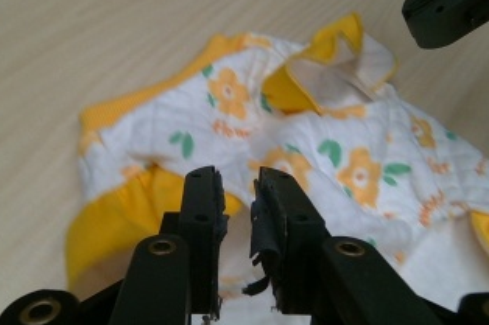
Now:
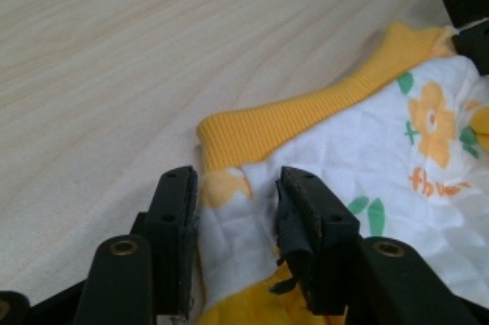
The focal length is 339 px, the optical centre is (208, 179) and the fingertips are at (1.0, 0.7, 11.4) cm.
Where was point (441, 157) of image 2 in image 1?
[239, 114]
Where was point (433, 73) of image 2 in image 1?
[227, 63]
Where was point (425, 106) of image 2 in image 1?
[222, 83]
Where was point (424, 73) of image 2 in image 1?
[220, 63]
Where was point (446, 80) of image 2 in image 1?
[237, 65]
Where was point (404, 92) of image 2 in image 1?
[205, 76]
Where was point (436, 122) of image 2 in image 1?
[232, 92]
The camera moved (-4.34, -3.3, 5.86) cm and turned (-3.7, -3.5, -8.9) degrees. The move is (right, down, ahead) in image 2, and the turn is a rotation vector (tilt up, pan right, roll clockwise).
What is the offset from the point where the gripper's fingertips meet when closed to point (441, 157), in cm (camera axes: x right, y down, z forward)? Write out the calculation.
Match in image 1: (239, 114)
Lens distortion: small
Without the rotation = (239, 114) rotated by (3.7, 3.5, 8.9) degrees = (272, 98)
Disparity in x = 272 − 441 = -169 px
Pixels from centre = 272 − 208 = 64 px
Depth = (focal length × move right − pixels from centre × move ahead) / disparity = (339 × (-4.34) − 64 × 5.86) / (-169) = (-1471.26 − 375.04) / (-169) = -1846.3 / (-169) = 10.9 cm
Right of the camera = (x − centre x) × depth / focal length = (441 − 208) × 10.9 / 339 = 7.5 cm
Down from the camera = (y − centre y) × depth / focal length = (157 − 179) × 10.9 / 339 = -0.7 cm
Offset = (right, down, depth) − fingertips = (7.5, -0.7, 10.9) − (1.0, 0.7, 11.4) = (6.5, -1.4, -0.5) cm
If I closed now, would that point be between the fingertips? no
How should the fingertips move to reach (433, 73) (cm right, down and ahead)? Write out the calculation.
Match in image 1: (227, 63)
Lens distortion: small
Without the rotation = (227, 63) rotated by (3.7, 3.5, 8.9) degrees = (269, 43)
Disparity in x = 269 − 433 = -164 px
Pixels from centre = 269 − 208 = 61 px
Depth = (focal length × move right − pixels from centre × move ahead) / disparity = (339 × (-4.34) − 61 × 5.86) / (-164) = (-1471.26 − 357.46) / (-164) = -1828.72 / (-164) = 11.2 cm
Right of the camera = (x − centre x) × depth / focal length = (433 − 208) × 11.2 / 339 = 7.4 cm
Down from the camera = (y − centre y) × depth / focal length = (73 − 179) × 11.2 / 339 = -3.5 cm
Offset = (right, down, depth) − fingertips = (7.4, -3.5, 11.2) − (1.0, 0.7, 11.4) = (6.4, -4.2, -0.2) cm
If I closed now, would that point be between the fingertips? no
